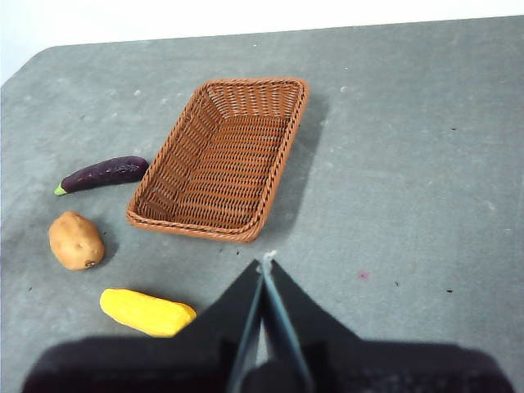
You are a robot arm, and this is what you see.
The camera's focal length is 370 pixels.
How far to the side of the end effector does the basket near <282, 151> lie?
Answer: 2.0 centimeters right.
sideways move needed to align with the potato near <76, 239>?
Answer: 25.0 centimeters left.
Along the gripper's pointing direction, how far is the fingertip plane from the potato near <76, 239>?
Answer: 31.6 centimeters.
Please tell me the depth of the basket near <282, 151> as seen from the camera.
Answer: 47.9 centimeters.
